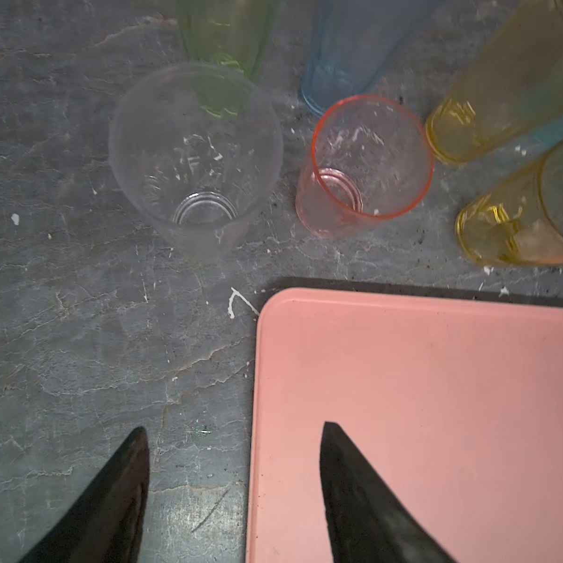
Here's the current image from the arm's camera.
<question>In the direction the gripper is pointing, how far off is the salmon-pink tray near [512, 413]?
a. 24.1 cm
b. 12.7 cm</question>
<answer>b</answer>
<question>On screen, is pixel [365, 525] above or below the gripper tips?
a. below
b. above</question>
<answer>a</answer>
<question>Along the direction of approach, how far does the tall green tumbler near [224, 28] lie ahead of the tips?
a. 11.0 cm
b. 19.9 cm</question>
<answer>b</answer>
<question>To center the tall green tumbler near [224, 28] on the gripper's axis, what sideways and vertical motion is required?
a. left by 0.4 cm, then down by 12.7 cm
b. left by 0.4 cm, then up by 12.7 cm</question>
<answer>b</answer>
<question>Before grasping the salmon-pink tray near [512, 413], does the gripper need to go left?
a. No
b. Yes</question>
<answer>a</answer>
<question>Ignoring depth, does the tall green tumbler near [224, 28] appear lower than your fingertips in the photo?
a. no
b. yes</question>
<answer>a</answer>
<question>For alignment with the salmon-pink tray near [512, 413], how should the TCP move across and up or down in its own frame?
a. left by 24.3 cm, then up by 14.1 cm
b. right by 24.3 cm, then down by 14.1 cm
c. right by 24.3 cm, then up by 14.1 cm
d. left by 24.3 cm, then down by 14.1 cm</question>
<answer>b</answer>
